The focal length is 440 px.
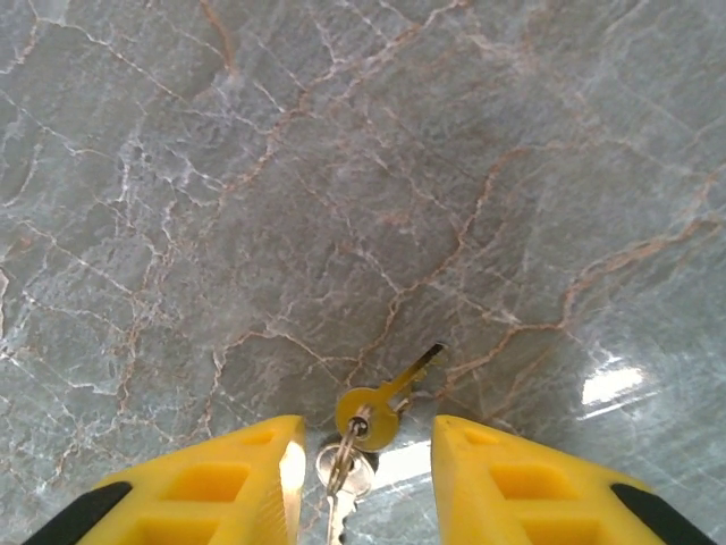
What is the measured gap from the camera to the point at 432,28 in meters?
0.077

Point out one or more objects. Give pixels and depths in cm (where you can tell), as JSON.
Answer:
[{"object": "key", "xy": [385, 400], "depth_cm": 9.3}, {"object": "small ring", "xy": [357, 427]}]

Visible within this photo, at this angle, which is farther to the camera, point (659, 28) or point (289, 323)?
point (289, 323)

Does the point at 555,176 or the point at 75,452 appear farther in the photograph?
the point at 75,452

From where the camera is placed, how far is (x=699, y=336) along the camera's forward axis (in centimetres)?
8.0

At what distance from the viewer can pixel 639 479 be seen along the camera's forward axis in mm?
87

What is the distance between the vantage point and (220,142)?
89mm

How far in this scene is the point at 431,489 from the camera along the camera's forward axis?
0.318ft

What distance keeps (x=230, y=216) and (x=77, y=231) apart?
3.8 centimetres

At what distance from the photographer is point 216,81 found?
8.7 cm

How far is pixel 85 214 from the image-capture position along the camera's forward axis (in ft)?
0.323

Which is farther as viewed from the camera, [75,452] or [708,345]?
[75,452]

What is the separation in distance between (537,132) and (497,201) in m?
0.014

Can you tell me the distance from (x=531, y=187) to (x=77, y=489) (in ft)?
0.443

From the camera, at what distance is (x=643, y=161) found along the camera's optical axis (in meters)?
0.076

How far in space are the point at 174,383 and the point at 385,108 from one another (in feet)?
0.255

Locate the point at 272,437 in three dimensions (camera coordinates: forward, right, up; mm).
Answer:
(80, -17, -31)

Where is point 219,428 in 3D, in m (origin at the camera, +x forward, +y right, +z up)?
(0.104, -0.035, -0.038)
